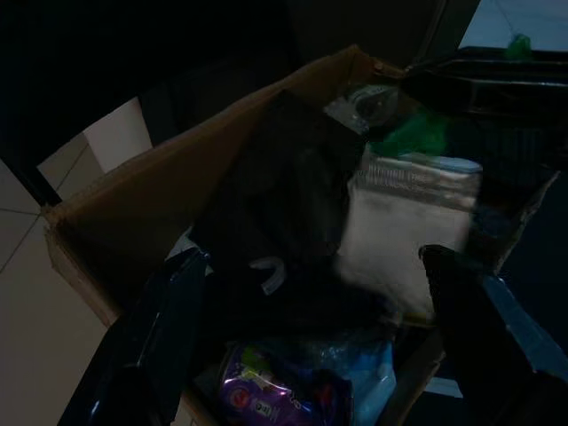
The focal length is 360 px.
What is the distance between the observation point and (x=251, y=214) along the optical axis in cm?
40.0

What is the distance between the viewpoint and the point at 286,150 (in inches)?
16.43

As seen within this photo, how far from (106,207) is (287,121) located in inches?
8.56

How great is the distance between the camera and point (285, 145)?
420 mm

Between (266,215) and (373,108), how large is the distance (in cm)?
21.1

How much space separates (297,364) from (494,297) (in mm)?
284

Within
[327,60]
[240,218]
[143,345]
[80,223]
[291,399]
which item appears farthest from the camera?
[327,60]

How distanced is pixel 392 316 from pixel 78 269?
0.935 ft

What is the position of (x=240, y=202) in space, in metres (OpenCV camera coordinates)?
(-0.052, -0.011, 0.418)

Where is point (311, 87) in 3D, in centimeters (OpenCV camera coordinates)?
(3.4, -17.0, 49.8)

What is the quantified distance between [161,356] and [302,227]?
31.1cm

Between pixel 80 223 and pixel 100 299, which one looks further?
pixel 80 223

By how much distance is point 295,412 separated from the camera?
266 millimetres

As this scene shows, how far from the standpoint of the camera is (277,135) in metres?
0.43

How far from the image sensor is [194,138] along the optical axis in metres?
0.40

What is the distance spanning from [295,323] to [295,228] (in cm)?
9.6

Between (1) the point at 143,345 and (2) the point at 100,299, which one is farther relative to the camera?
(2) the point at 100,299

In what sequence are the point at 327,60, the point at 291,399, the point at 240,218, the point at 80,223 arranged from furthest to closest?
the point at 327,60, the point at 240,218, the point at 80,223, the point at 291,399

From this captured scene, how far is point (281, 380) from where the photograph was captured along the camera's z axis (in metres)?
0.28

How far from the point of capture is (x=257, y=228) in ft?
1.30

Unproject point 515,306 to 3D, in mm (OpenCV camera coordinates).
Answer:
(47, 19, 74)

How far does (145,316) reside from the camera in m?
0.07

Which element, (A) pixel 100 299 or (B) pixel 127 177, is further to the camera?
(B) pixel 127 177
